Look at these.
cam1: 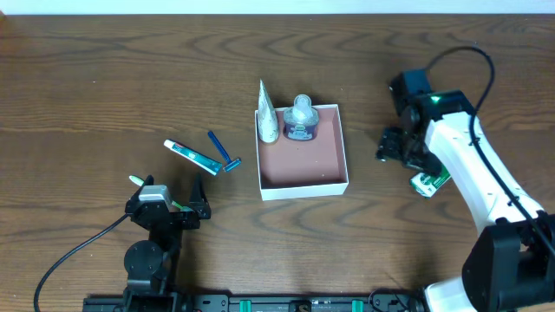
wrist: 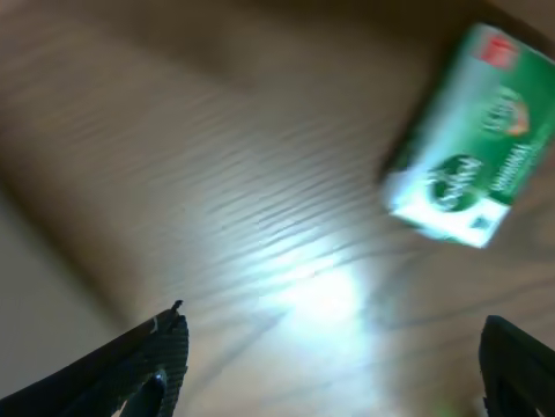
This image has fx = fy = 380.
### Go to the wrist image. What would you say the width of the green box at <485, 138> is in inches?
2.4 inches

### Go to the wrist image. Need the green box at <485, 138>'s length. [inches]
3.5 inches

